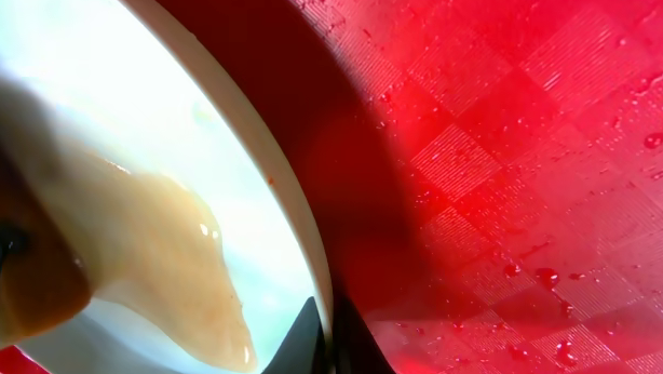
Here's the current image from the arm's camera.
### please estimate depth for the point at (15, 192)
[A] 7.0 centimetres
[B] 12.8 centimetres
[B] 12.8 centimetres

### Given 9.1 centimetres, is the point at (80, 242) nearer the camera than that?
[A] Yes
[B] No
[B] No

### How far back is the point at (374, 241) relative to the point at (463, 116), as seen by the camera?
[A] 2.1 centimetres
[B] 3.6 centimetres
[A] 2.1 centimetres

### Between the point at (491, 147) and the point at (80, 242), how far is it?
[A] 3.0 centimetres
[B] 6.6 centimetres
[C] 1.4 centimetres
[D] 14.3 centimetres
[D] 14.3 centimetres

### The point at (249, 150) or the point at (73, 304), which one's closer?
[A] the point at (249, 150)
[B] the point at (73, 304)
[A] the point at (249, 150)

